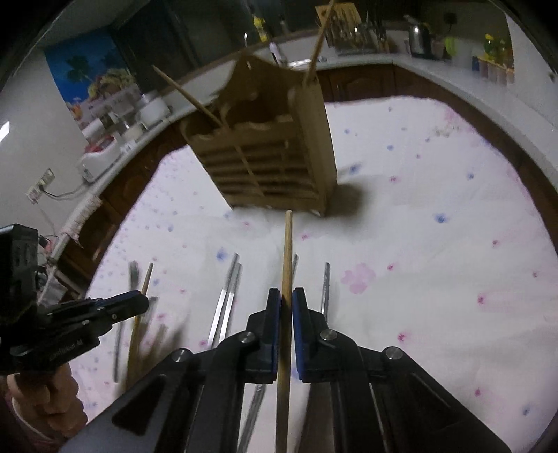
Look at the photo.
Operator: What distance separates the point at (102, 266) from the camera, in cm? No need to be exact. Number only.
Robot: 35
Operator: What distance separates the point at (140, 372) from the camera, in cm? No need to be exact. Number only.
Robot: 17
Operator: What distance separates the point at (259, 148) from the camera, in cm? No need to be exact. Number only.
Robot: 19
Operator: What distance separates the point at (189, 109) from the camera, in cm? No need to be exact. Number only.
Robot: 114
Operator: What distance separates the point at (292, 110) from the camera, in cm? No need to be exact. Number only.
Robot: 15
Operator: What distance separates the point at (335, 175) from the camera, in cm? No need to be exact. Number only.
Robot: 25
